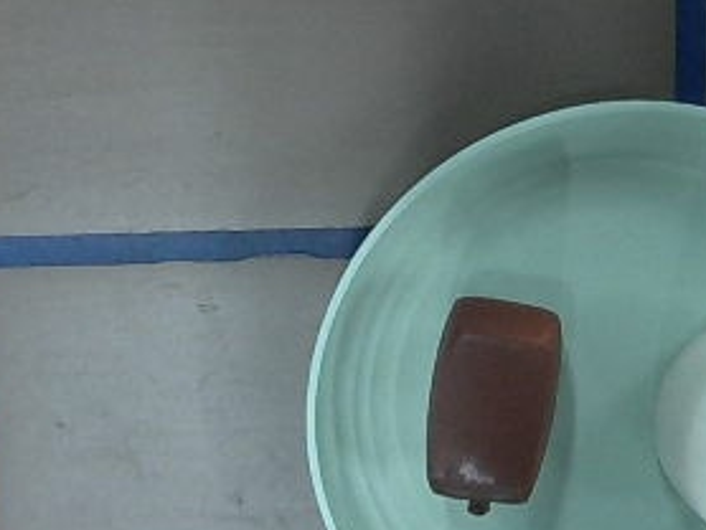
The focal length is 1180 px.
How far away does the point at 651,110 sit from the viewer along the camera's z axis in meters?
0.34

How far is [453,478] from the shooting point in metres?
0.34

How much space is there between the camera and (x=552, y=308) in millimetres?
376

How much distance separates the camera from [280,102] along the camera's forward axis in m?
0.37

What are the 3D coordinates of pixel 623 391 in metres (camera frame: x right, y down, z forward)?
(0.088, 0.042, 0.380)

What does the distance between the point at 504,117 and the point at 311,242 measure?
7.3cm

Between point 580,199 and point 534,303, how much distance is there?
1.43 inches

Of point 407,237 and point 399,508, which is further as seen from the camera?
point 399,508

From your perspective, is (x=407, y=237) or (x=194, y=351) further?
(x=194, y=351)

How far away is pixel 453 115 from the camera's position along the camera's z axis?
37.1 centimetres

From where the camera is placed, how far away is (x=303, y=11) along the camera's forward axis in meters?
0.37

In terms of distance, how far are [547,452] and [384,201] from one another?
98 millimetres

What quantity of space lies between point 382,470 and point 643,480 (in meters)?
0.09

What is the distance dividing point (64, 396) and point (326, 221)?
10.4 centimetres

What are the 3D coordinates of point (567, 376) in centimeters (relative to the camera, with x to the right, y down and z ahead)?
(7.0, 3.6, 37.9)

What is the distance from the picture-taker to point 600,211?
369mm

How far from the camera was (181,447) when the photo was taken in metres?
0.39

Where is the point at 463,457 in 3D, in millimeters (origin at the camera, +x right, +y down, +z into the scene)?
(32, 57, 343)

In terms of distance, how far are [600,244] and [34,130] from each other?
0.595 ft

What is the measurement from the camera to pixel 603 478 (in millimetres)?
384
